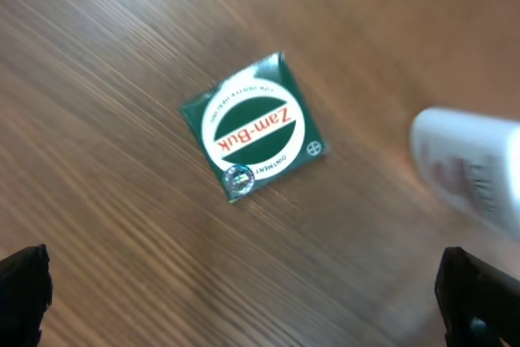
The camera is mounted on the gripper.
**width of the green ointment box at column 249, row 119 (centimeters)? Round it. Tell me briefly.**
Edge to edge, the green ointment box at column 249, row 119 spans 6 cm.

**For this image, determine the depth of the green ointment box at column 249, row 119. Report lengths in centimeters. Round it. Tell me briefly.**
The green ointment box at column 249, row 119 is at a depth of 22 cm.

